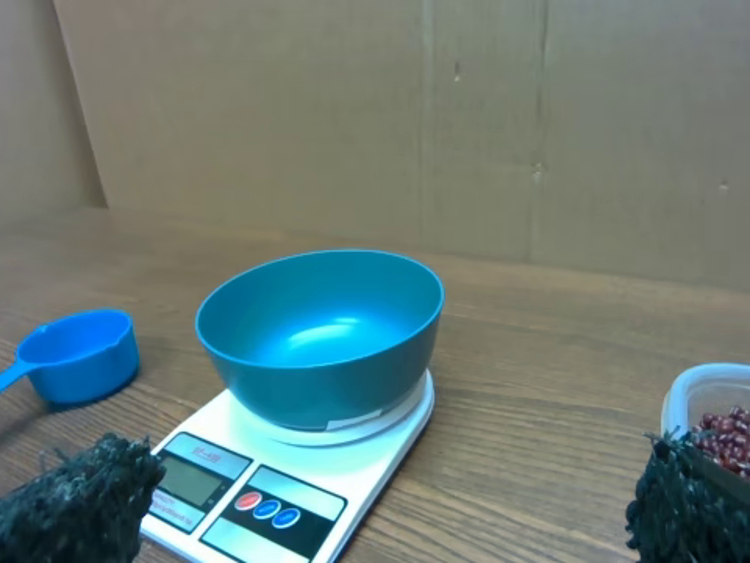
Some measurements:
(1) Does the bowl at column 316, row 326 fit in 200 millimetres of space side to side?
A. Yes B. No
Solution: A
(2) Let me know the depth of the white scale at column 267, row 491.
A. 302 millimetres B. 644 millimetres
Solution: A
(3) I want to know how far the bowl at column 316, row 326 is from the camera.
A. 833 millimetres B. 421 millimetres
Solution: B
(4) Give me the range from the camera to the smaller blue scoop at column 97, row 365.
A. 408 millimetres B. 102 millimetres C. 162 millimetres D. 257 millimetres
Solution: A
